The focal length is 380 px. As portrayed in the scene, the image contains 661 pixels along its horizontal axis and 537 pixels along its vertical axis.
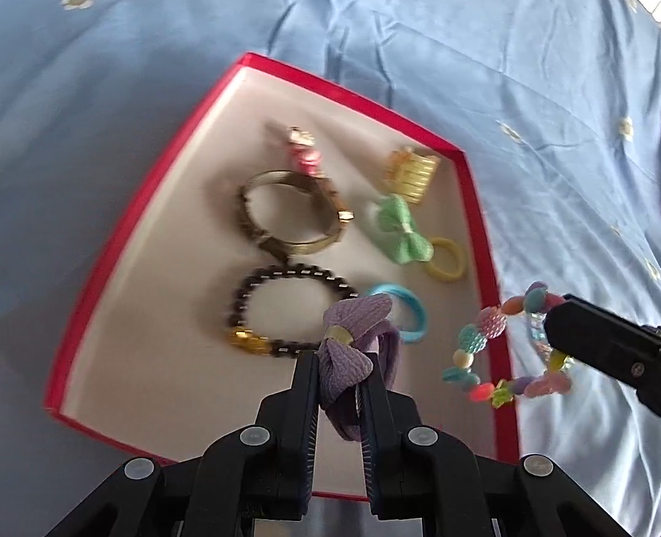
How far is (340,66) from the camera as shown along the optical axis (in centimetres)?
38.9

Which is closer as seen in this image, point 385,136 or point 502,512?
point 502,512

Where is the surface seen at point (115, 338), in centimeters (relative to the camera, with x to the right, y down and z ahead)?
(-9.4, 3.0, 14.5)

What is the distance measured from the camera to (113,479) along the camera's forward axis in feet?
0.200

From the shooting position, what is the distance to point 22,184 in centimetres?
18.0

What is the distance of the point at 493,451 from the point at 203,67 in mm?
383

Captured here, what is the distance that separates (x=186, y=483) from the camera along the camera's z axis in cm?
6.9

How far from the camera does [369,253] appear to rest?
23.6 cm

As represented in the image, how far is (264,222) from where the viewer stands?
21.4 cm

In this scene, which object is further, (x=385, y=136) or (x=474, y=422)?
(x=385, y=136)

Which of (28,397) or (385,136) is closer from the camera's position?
(28,397)

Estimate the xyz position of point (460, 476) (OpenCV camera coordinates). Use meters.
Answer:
(0.026, 0.042, 0.065)

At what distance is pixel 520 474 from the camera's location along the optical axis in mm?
64

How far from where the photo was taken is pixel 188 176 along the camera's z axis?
0.686ft

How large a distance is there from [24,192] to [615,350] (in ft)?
1.013

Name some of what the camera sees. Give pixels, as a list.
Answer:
- bronze bangle (291, 219)
- purple bow hair tie (353, 348)
- multicoloured chunky bead bracelet (501, 348)

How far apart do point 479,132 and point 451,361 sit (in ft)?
1.023

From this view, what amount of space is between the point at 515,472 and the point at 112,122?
11.72 inches
